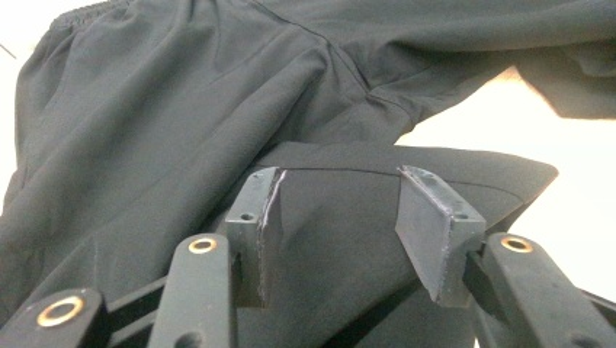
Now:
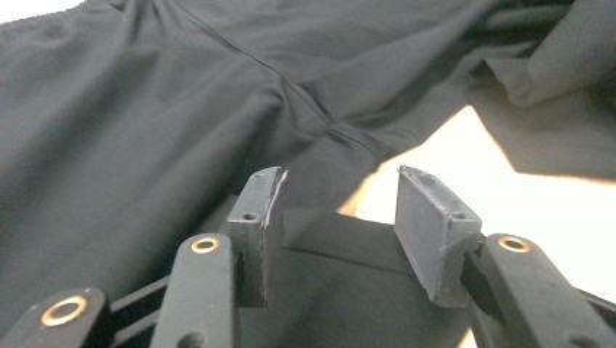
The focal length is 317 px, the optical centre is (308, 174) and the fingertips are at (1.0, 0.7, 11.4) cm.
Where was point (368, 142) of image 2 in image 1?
[404, 104]
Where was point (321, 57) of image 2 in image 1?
[366, 23]
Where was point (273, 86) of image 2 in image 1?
[320, 50]
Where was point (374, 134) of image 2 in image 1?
[410, 96]
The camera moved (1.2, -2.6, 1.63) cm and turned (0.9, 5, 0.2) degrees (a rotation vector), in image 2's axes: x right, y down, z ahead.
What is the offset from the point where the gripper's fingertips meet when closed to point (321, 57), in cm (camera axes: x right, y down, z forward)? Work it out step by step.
Match in image 1: (366, 23)
Lens distortion: small
Corrected for the turn = (366, 23) rotated by (-0.9, -5, -0.2) degrees = (337, 31)
Shift in y = 31 - 57 = -26 px
Pixels from centre = 31 - 174 = -143 px
Depth = (focal length · move down - pixels from centre · move ahead) / shift = (317 · (-2.6) - (-143) · 1.63) / (-26) = (-824.2 - (-233.09)) / (-26) = -591.11 / (-26) = 22.7 cm
Right of the camera = (x - centre x) · depth / focal length = (321 - 308) · 22.7 / 317 = 0.9 cm
Down from the camera = (y - centre y) · depth / focal length = (57 - 174) · 22.7 / 317 = -8.4 cm
Offset = (right, down, depth) - fingertips = (0.9, -8.4, 22.7) - (1.0, 0.7, 11.4) = (-0.1, -9.1, 11.3) cm
Between the fingers? no
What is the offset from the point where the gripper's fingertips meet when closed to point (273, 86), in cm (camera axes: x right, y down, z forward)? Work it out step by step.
Match in image 1: (320, 50)
Lens distortion: small
Corrected for the turn = (320, 50) rotated by (-0.9, -5, -0.2) degrees = (292, 56)
Shift in y = 56 - 86 = -30 px
Pixels from centre = 56 - 174 = -118 px
Depth = (focal length · move down - pixels from centre · move ahead) / shift = (317 · (-2.6) - (-118) · 1.63) / (-30) = (-824.2 - (-192.34)) / (-30) = -631.86 / (-30) = 21.1 cm
Right of the camera = (x - centre x) · depth / focal length = (273 - 308) · 21.1 / 317 = -2.3 cm
Down from the camera = (y - centre y) · depth / focal length = (86 - 174) · 21.1 / 317 = -5.9 cm
Offset = (right, down, depth) - fingertips = (-2.3, -5.9, 21.1) - (1.0, 0.7, 11.4) = (-3.3, -6.6, 9.7) cm
Between the fingers? no
